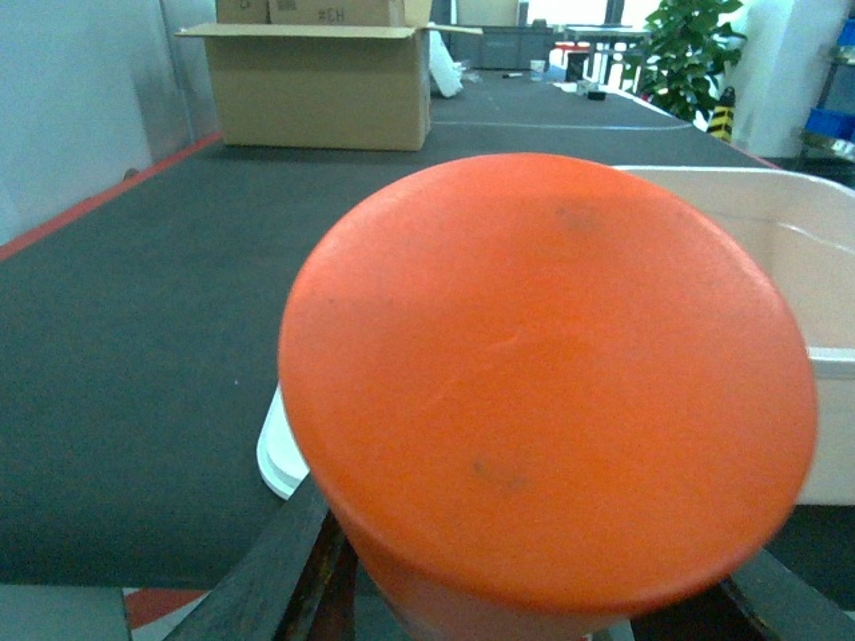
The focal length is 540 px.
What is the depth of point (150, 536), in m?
0.365
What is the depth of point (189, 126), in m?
1.283
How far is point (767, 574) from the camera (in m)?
0.068
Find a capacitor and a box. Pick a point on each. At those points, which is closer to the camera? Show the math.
Capacitor: pixel (549, 389), depth ≈ 6.2 cm
Box: pixel (816, 267), depth ≈ 48.5 cm
Depths: 6.2 < 48.5
Answer: capacitor
